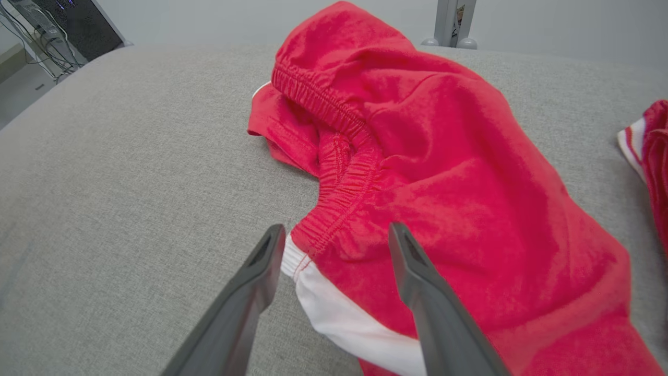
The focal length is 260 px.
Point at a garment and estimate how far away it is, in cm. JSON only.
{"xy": [418, 156], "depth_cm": 14.7}
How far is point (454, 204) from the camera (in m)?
0.131
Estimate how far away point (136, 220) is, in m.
0.197
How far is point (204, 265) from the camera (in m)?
0.167
